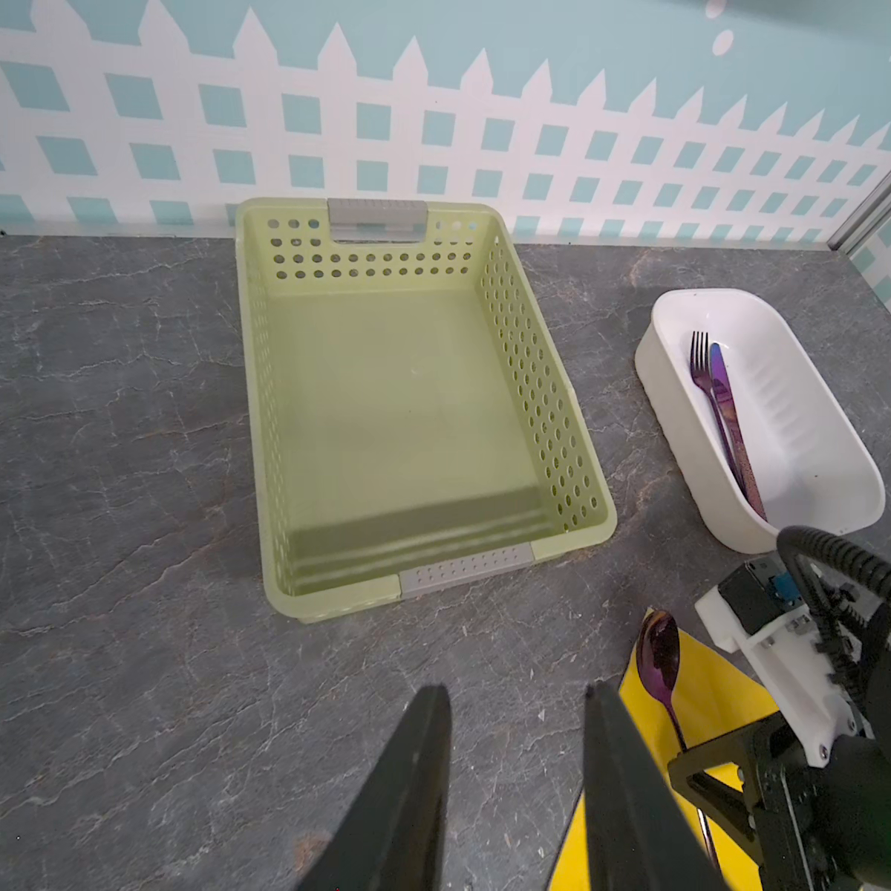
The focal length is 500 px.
L/R offset from the fingertips to the pale green perforated basket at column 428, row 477 = Left by 6.4cm
approach-axis distance from the fingertips to the pale green perforated basket = 27.4cm
